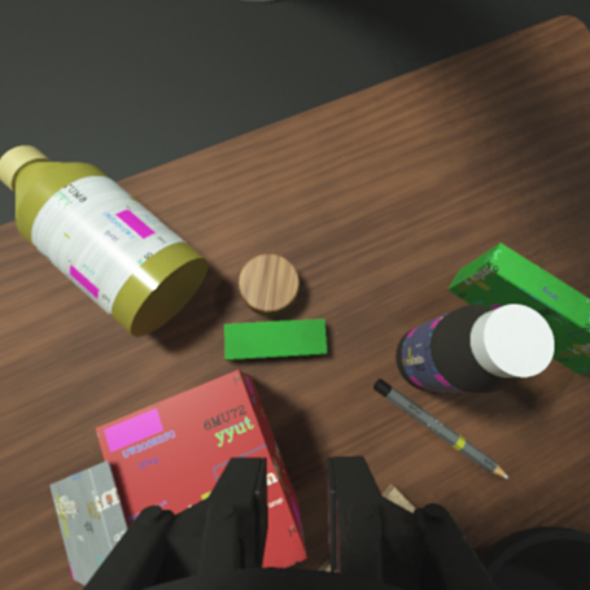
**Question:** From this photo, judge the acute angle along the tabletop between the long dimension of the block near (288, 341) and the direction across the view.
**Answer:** 3°

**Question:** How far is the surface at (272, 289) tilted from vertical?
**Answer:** 90°

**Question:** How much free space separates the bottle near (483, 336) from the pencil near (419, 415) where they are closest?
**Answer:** 0.9 centimetres

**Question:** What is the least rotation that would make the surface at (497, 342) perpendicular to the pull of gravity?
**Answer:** 0°

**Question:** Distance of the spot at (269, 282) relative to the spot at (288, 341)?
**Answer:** 4.0 centimetres

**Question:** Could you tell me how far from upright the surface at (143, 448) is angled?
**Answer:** 90°

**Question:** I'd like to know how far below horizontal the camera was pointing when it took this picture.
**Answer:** 77°

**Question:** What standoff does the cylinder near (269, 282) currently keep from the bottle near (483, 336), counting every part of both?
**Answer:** 7.6 centimetres

